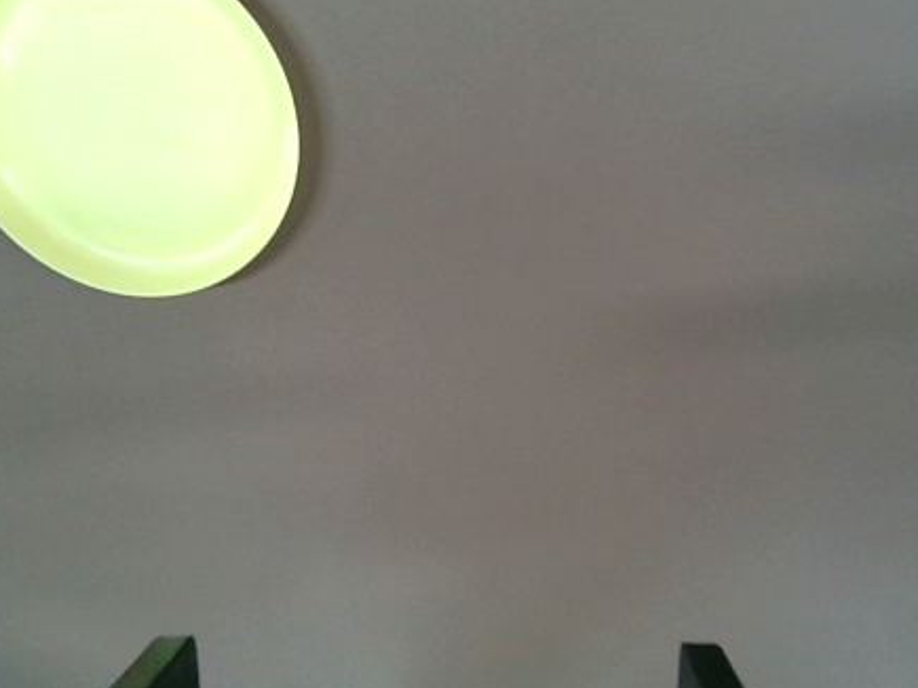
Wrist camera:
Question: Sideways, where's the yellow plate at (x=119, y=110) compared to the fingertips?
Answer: 19.2 centimeters left

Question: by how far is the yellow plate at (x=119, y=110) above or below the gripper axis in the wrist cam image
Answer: 16.4 centimeters up

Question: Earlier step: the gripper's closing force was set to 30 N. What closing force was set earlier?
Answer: 30 N

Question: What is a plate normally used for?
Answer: It is normally used for holding or serving food.

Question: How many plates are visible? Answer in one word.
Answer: One

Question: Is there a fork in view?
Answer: No, there is no fork in view.

